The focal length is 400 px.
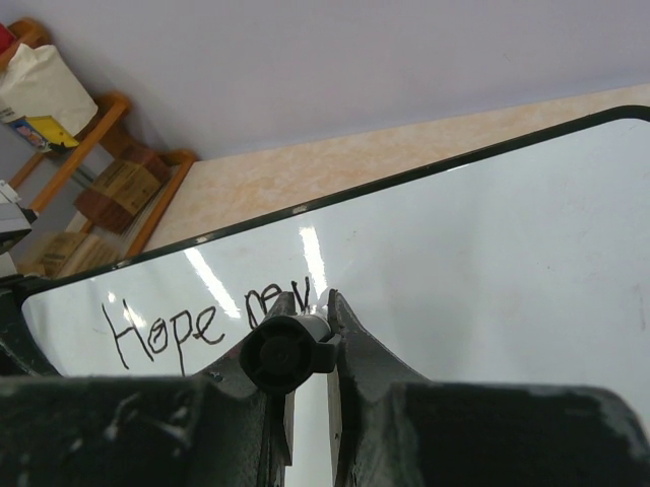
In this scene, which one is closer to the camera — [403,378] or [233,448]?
[233,448]

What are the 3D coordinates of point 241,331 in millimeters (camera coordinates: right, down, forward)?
(-51, 51, 241)

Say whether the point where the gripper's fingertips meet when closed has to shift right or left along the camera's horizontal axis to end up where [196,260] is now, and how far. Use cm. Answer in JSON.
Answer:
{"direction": "left", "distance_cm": 7.4}

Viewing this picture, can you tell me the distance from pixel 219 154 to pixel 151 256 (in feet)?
1.795

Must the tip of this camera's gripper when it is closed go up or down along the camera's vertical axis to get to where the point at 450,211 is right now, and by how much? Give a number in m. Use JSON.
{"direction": "up", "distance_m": 0.038}

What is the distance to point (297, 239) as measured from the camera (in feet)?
0.735

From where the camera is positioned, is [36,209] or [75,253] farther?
[75,253]

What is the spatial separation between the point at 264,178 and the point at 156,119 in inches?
9.66

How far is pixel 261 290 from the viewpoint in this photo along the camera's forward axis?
0.229 m

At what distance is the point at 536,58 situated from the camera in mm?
480

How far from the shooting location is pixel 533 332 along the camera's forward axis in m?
0.191

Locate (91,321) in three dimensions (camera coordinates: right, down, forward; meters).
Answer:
(-0.157, 0.050, 0.265)

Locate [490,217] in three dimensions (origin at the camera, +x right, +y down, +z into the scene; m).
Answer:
(0.083, -0.015, 0.198)

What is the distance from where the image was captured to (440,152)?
53.4cm

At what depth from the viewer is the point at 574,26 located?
0.443 meters

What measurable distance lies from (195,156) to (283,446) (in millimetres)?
754

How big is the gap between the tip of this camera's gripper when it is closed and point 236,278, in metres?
0.100

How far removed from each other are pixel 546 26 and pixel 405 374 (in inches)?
20.46

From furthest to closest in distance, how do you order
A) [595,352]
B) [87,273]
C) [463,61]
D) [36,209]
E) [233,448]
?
[36,209] → [463,61] → [87,273] → [595,352] → [233,448]

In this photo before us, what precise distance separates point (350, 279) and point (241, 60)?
1.551ft

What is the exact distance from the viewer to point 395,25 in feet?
1.583

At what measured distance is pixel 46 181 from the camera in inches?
25.42

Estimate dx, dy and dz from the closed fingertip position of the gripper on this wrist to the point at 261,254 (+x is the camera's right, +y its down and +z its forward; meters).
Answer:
(-0.033, -0.016, 0.081)

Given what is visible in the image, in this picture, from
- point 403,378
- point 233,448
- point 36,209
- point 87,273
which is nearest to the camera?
point 233,448

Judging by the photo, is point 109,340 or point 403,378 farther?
point 109,340

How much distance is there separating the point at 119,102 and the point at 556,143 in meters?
0.693

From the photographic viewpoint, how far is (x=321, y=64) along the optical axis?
1.802 feet
